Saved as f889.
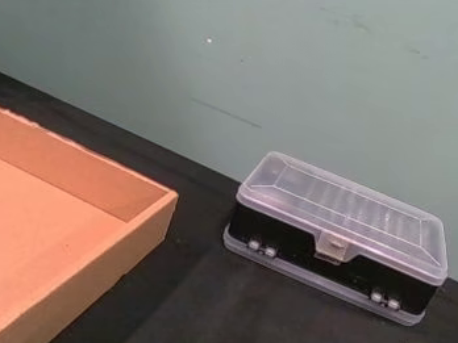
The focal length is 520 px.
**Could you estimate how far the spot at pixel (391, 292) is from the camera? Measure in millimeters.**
Somewhere near 354 mm.

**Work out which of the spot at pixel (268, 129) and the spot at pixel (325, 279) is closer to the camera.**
The spot at pixel (325, 279).

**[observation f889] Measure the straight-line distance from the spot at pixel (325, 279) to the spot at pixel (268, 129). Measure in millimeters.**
My estimate is 406 mm.

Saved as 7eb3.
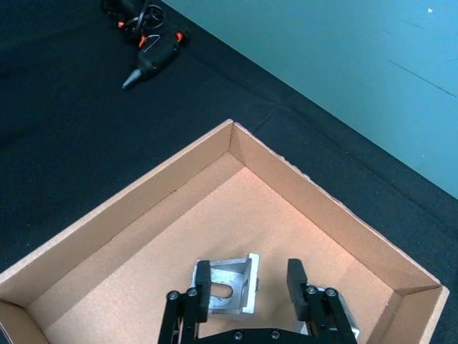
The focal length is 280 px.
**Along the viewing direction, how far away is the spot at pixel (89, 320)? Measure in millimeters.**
Approximately 182 mm.

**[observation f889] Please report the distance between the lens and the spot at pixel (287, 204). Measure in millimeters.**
It's roughly 357 mm from the lens.

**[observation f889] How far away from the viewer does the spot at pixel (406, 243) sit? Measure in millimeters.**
367 mm, roughly.

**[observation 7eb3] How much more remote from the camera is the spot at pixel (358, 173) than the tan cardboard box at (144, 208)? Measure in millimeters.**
Close to 59 mm.

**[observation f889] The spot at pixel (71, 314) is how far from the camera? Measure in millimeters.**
Its depth is about 273 mm.

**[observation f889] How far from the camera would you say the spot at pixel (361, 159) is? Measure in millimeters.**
That's 706 mm.

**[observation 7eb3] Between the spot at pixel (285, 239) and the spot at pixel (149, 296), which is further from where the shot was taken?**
The spot at pixel (285, 239).

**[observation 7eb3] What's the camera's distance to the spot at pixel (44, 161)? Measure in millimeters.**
Approximately 246 mm.

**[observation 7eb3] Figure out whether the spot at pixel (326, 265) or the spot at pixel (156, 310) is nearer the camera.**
That would be the spot at pixel (156, 310).

